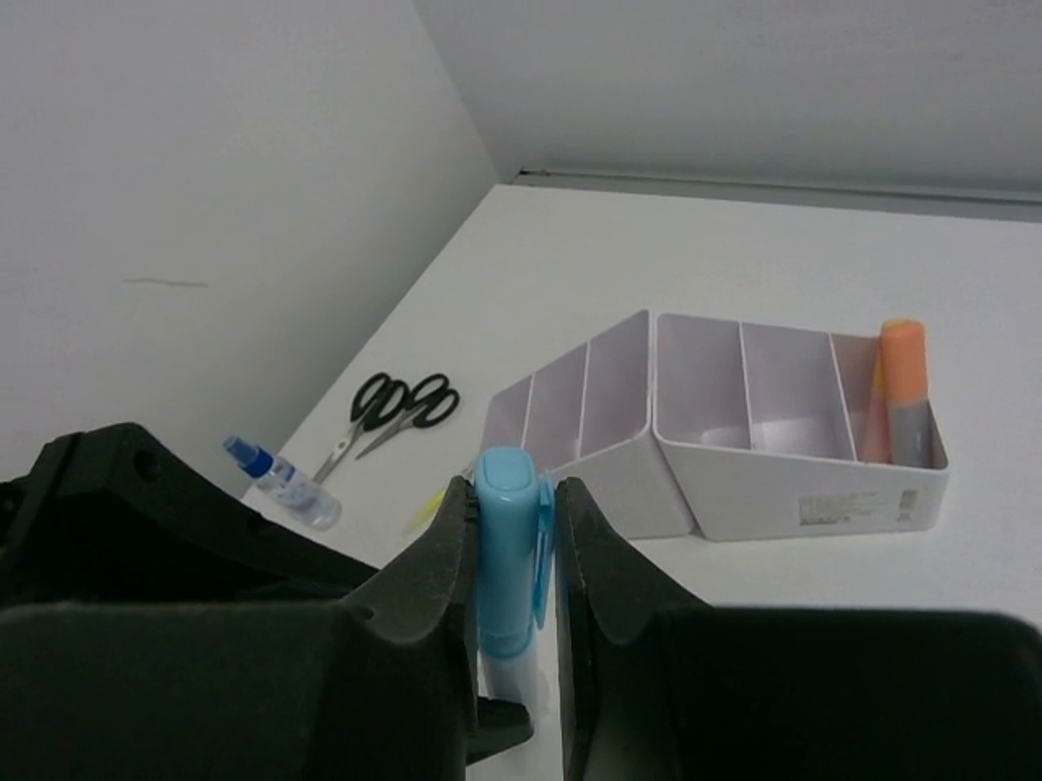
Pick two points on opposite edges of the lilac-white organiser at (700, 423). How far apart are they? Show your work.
Real size: about 14.3 cm
Opposite edges: (713, 539), (718, 321)
Size in the image = sqrt((718 - 713)^2 + (539 - 321)^2) = 218 px
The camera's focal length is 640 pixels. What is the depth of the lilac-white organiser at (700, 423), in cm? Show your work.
Distance = focal length * real size / size in the image = 640 * 14.3 / 218 = 42.0 cm
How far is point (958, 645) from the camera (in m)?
0.033
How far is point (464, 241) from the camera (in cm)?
75.9
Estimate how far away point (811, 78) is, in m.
0.566
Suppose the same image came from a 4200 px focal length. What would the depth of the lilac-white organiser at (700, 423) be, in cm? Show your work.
Distance = focal length * real size / size in the image = 4200 * 14.3 / 218 = 275.5 cm
